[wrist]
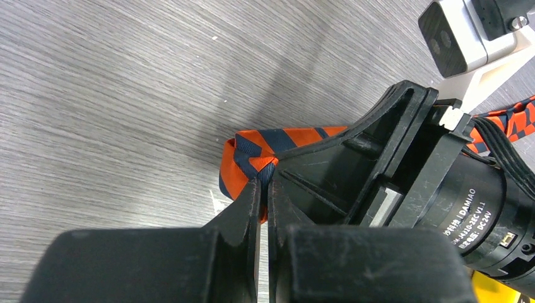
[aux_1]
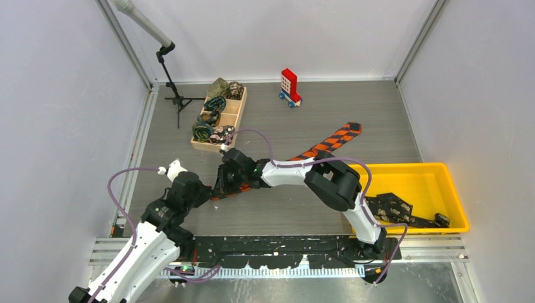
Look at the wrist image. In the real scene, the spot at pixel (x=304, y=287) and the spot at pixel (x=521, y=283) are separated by 16.4 cm, point to point.
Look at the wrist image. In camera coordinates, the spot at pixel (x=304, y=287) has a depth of 3.0 cm.
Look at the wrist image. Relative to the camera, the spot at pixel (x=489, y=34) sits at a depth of 12.4 cm.
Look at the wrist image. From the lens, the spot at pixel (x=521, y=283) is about 13.1 cm away.
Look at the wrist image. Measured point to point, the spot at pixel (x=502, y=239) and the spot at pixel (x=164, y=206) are 20.0 cm apart.
